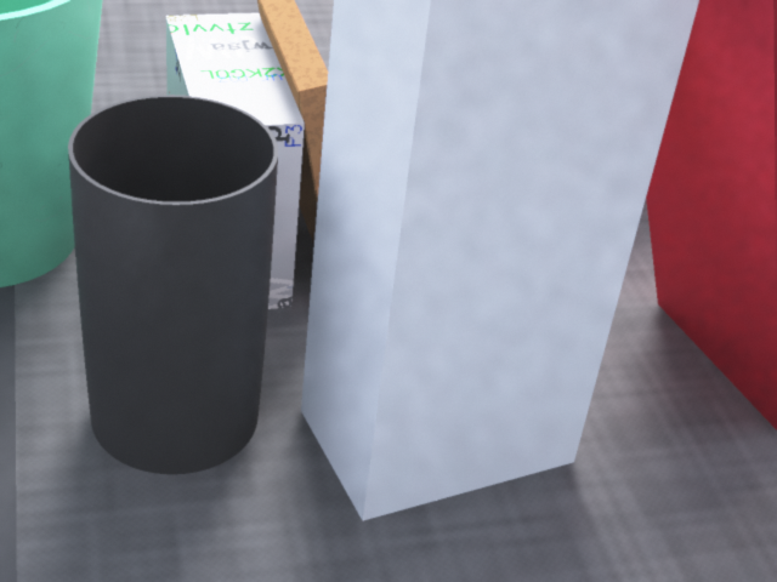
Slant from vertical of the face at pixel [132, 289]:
1°
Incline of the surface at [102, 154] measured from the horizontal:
90°
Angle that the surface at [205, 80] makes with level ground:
0°
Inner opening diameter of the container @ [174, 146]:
49 mm
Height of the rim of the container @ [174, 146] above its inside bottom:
88 mm
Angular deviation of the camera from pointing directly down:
52°
